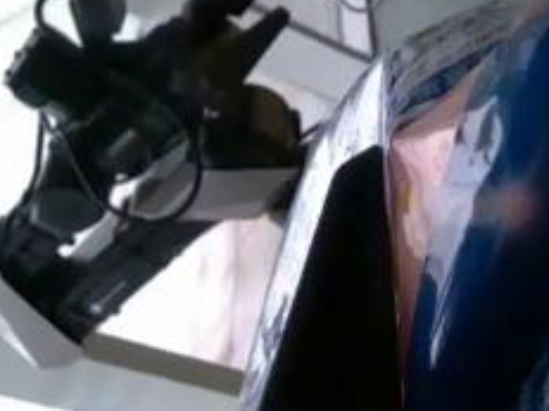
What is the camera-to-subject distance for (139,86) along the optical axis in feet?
1.954

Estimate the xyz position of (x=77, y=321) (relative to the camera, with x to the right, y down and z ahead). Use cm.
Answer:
(-17.5, 10.5, 71.9)

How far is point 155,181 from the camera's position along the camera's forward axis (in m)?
0.623

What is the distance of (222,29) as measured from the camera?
2.044ft

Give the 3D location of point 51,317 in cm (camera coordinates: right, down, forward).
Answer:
(-19.6, 10.0, 71.4)

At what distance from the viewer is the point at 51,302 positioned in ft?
2.321

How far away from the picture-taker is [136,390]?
5.591 ft

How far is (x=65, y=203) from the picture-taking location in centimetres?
63.8

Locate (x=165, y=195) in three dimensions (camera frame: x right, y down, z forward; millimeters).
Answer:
(-84, -7, 626)

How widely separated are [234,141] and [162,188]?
67 mm

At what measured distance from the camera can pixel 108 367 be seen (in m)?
1.668

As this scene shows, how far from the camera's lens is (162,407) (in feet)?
5.688

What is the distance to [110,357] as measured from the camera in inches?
65.81
